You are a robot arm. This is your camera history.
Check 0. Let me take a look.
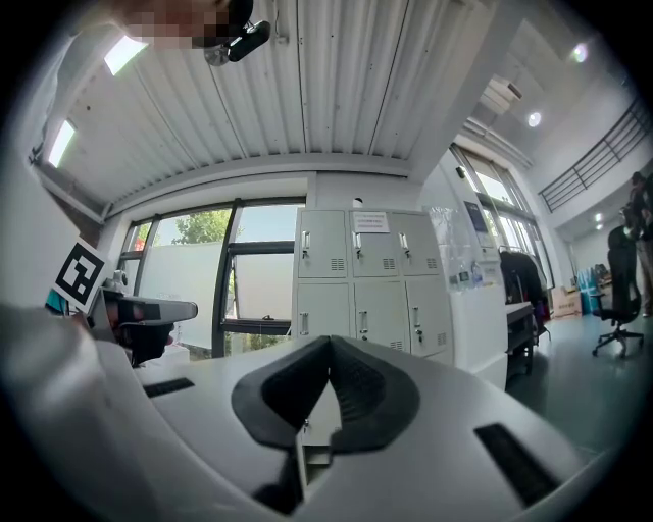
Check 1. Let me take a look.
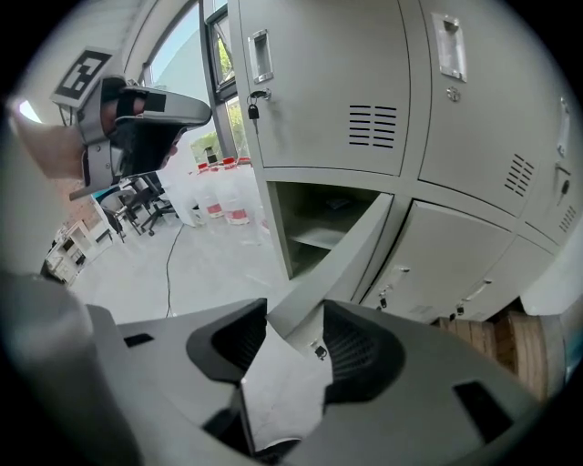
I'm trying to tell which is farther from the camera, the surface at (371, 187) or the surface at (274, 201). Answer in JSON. {"estimate": "surface at (274, 201)"}
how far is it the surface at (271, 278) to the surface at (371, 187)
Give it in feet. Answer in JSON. {"estimate_ft": 2.0}
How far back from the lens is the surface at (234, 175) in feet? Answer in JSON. {"estimate_ft": 2.1}
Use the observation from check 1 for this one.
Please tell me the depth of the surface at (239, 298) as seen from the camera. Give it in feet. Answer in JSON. {"estimate_ft": 2.0}
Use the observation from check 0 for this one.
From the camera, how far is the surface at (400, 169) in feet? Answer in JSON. {"estimate_ft": 4.9}
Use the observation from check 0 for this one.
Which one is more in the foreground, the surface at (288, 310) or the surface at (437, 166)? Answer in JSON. {"estimate": "surface at (288, 310)"}
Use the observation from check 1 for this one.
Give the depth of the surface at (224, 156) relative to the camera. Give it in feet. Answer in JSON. {"estimate_ft": 3.6}
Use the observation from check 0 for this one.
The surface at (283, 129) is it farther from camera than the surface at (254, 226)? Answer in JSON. {"estimate": false}
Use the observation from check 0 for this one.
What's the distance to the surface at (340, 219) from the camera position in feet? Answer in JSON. {"estimate_ft": 2.9}
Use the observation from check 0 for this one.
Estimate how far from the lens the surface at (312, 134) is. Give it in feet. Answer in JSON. {"estimate_ft": 4.3}
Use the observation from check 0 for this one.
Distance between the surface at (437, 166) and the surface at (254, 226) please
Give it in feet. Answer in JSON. {"estimate_ft": 8.3}
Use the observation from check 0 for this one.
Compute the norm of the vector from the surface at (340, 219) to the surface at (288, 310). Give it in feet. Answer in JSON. {"estimate_ft": 3.1}
